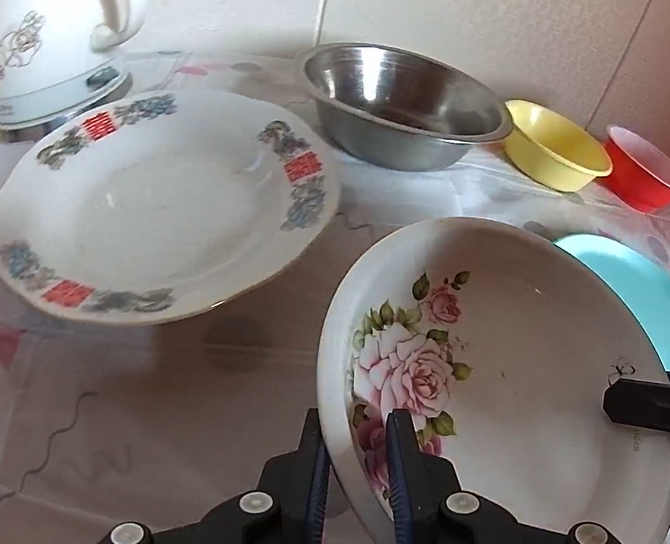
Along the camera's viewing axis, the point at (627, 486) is 0.119 m out.
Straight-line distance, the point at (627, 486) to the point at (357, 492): 0.115 m.
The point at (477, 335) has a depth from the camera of 0.159 m.
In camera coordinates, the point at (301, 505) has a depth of 0.076 m.
